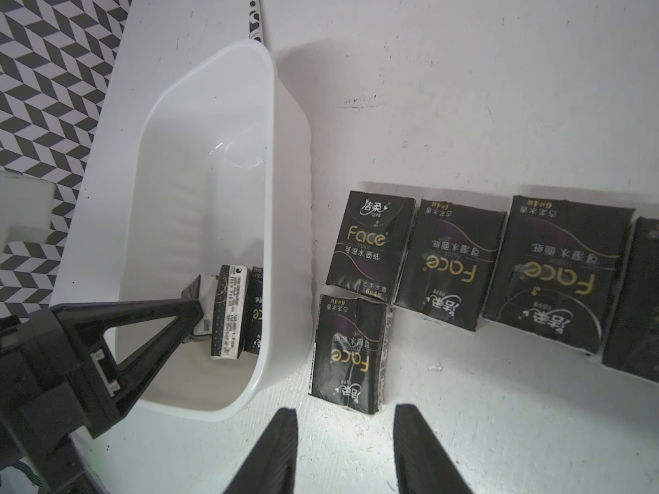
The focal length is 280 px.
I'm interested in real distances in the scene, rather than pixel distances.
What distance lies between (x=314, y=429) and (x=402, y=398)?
68 mm

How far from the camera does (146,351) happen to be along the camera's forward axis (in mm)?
179

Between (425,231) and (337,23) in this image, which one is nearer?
(425,231)

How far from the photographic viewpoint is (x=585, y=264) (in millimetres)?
124

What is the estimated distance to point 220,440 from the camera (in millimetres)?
227

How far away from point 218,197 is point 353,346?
0.19 m

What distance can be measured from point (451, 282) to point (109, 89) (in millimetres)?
589

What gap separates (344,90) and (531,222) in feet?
0.53

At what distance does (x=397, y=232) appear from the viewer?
16.5cm

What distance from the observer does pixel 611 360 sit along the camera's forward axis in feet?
0.38

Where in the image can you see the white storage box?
[287, 215]

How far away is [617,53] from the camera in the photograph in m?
0.15

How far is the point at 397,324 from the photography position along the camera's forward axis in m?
0.18

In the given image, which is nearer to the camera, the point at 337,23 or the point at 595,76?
the point at 595,76

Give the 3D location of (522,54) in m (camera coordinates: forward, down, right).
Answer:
(0.172, -0.107, 0.114)

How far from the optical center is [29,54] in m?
0.41

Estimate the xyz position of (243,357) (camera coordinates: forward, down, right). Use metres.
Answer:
(0.224, 0.086, -0.072)

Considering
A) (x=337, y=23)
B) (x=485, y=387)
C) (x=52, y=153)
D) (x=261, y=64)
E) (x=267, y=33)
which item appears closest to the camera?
(x=485, y=387)
